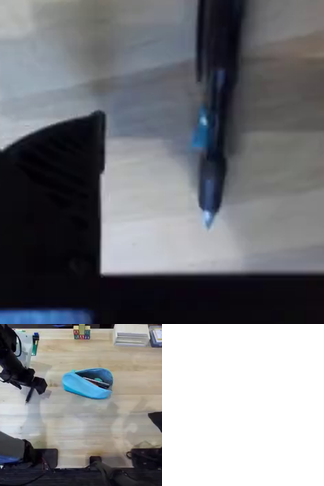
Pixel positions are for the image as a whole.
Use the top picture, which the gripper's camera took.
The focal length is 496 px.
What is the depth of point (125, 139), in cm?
22.4
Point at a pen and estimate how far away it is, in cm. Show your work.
Position in the image: (218, 78)
Endpoints: (196, 79), (235, 82)
Apparent size = √((235 − 196)² + (82 − 79)²) = 39 px
Real size ≈ 1.6 cm
Distance = focal length × real size / apparent size = 496 × 1.6 / 39 = 20.3 cm
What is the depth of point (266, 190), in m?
0.241
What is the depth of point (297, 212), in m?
0.250
